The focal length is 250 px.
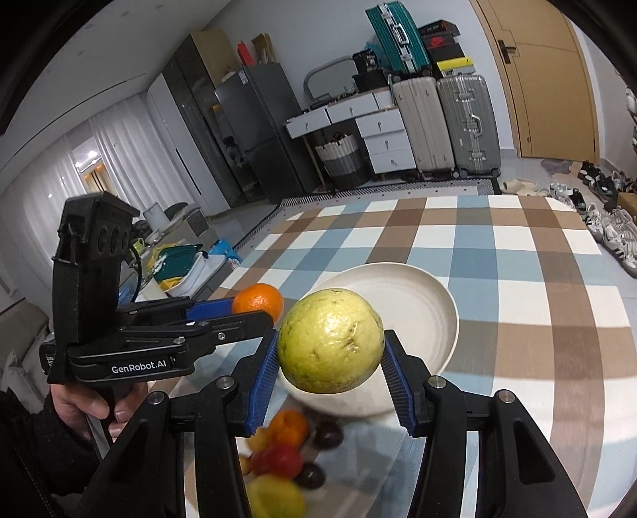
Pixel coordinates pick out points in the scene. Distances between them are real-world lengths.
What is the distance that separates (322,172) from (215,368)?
2.28 metres

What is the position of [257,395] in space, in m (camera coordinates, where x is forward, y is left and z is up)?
(0.074, 0.025, -0.041)

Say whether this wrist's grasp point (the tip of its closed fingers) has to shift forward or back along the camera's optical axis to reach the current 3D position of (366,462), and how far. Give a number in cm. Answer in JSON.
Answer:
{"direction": "forward", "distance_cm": 3.1}

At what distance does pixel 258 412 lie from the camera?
0.07 meters

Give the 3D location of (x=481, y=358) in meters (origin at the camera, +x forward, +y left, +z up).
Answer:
(0.192, -0.145, -0.079)

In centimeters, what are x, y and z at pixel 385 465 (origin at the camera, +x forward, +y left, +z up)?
(15.3, -4.6, -15.5)

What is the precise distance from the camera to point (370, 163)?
6.846ft

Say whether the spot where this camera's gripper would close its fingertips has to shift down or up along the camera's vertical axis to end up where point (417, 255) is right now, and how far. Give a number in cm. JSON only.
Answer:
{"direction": "up", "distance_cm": 6.6}

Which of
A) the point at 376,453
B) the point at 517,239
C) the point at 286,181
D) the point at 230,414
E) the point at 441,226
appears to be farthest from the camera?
the point at 286,181

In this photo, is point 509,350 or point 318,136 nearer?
point 509,350

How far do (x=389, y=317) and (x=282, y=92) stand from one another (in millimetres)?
2506

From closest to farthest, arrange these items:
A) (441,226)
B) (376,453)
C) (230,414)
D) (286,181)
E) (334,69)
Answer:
(230,414) → (376,453) → (441,226) → (334,69) → (286,181)

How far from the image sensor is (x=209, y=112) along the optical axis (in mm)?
2291

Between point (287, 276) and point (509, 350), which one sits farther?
point (287, 276)

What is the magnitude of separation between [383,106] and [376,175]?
0.72 meters

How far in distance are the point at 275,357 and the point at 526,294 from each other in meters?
0.28

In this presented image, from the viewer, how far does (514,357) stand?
0.570 ft

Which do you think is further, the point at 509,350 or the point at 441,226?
the point at 441,226

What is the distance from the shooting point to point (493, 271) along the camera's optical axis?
0.26m

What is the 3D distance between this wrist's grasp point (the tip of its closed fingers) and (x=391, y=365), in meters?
0.04

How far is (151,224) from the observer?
1346 millimetres

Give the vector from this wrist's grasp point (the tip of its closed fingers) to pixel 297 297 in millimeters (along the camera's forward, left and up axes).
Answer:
(243, 51, 4)

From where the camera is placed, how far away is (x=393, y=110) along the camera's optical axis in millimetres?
1464

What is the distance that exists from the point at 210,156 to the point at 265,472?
3.59m

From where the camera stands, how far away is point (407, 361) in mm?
89

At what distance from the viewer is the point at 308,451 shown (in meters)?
0.18

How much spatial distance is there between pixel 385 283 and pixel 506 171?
6.305ft
